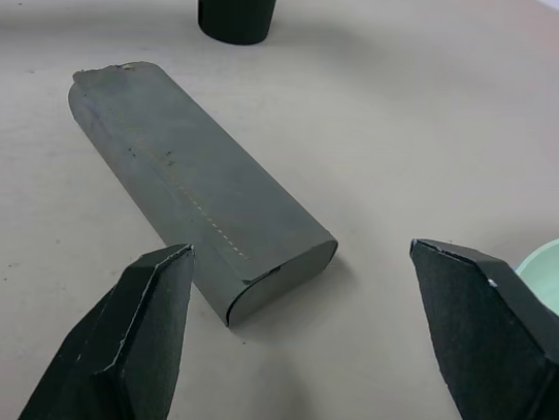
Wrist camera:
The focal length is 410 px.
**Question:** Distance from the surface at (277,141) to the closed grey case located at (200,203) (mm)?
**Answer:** 93 mm

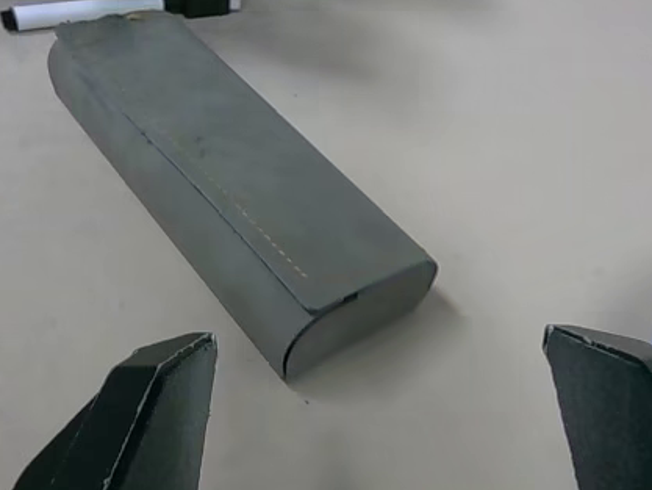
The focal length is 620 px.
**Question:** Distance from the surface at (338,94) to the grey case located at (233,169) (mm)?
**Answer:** 98 mm

